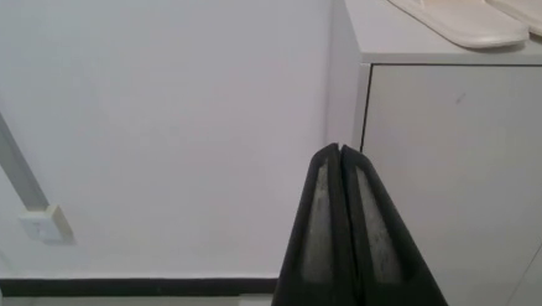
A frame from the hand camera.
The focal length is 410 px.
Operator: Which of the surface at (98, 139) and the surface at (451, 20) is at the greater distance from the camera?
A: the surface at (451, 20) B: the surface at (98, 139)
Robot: B: the surface at (98, 139)
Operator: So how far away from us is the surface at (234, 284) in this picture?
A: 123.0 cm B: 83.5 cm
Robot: B: 83.5 cm
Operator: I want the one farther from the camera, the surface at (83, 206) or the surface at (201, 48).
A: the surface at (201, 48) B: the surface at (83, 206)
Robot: B: the surface at (83, 206)
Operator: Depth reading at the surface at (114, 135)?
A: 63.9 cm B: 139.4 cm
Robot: A: 63.9 cm
